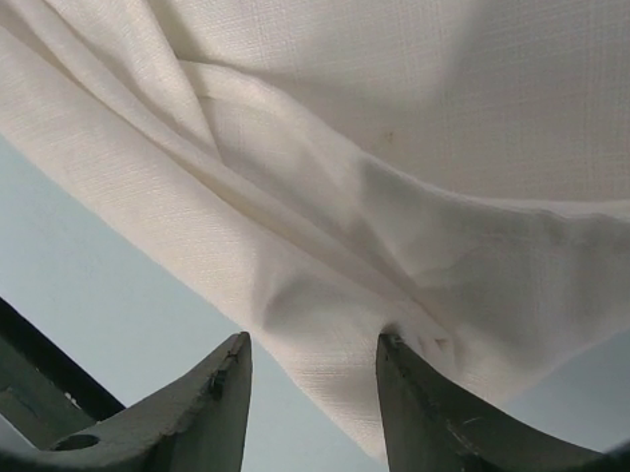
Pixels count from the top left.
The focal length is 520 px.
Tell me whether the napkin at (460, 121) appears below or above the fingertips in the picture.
above

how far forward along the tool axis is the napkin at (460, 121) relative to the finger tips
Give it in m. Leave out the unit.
0.024

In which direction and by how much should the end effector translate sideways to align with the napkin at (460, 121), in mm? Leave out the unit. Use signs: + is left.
-36

